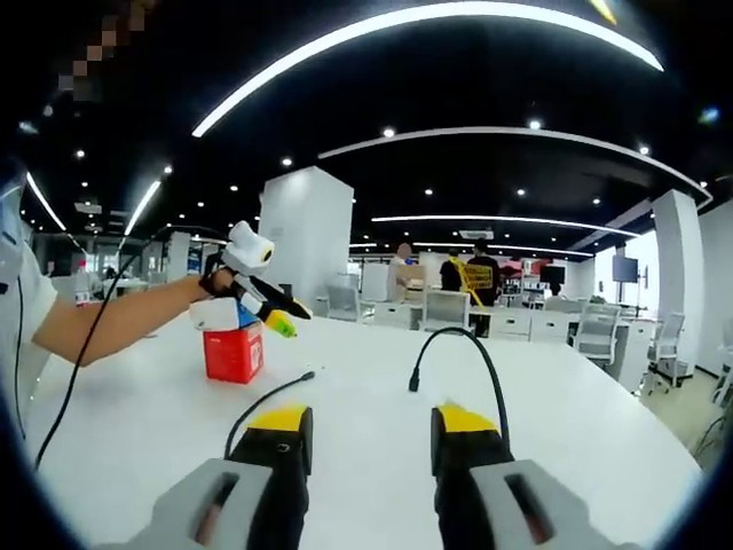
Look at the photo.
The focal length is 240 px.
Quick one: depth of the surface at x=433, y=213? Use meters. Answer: 5.072 m.
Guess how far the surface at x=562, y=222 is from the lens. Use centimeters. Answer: 393.3 cm.
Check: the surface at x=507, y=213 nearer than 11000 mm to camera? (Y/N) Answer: Y.
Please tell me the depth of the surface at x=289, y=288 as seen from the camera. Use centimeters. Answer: 304.8 cm.
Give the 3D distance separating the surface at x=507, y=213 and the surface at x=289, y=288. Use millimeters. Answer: 4568 mm.
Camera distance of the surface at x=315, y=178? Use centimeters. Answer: 313.5 cm.
